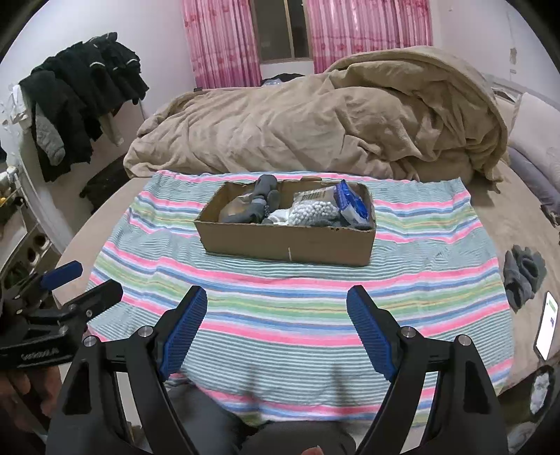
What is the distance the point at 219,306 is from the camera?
262mm

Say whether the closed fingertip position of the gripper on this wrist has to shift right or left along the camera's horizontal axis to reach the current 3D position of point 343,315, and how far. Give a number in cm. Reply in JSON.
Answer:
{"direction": "right", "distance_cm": 7.9}

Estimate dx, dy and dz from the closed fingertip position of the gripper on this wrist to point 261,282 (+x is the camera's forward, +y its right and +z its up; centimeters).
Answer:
(15.8, -2.2, -3.6)

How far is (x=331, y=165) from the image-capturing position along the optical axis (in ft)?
1.45

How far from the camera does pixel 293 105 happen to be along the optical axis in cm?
48.1

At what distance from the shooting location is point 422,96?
12.89 inches

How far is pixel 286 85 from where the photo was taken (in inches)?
23.73

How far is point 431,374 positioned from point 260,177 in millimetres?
390

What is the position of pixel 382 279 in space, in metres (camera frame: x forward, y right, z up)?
(0.265, 0.144, -0.067)

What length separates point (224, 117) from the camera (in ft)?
1.97

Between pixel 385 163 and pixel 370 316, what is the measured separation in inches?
17.86

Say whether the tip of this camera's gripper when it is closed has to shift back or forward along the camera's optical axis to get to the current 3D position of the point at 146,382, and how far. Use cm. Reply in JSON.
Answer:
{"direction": "back", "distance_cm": 8.3}

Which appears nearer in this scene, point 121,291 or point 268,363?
point 121,291

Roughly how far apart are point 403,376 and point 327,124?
0.47 meters

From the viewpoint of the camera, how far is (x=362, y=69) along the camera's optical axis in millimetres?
394

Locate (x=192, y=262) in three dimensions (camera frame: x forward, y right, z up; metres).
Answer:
(0.324, -0.136, -0.052)

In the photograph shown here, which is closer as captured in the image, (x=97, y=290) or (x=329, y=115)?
(x=97, y=290)

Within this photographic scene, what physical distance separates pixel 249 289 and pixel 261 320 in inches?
2.01

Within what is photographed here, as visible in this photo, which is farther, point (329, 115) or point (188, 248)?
point (329, 115)

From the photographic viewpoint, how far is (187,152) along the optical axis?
562 mm

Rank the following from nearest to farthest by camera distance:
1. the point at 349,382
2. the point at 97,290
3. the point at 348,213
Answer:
the point at 97,290 → the point at 349,382 → the point at 348,213

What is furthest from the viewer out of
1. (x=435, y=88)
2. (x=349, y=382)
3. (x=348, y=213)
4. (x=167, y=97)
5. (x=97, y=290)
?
(x=167, y=97)

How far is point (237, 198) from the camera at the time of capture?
0.36 metres

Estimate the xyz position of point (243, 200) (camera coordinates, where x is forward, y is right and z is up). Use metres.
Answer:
(0.353, -0.056, 0.049)

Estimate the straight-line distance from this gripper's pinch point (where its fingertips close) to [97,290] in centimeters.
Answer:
12.9

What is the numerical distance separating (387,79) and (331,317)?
0.50 m

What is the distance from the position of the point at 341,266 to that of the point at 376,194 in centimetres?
19.6
